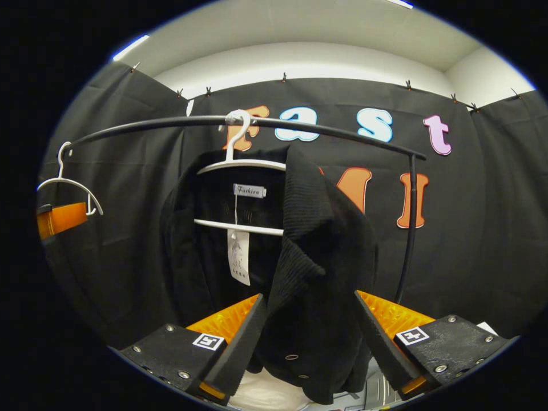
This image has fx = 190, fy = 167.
Identify the one closer to the camera: pixel 270,157 or pixel 272,92.
pixel 270,157
Tell me the distance from the camera to pixel 303,241. Answer in inches. Just the number.
6.9
Is pixel 304,212 further back in the scene than pixel 387,233?
Nope.
How far is pixel 270,157 to pixel 272,92? Answer in inches. Just the number.
45.3
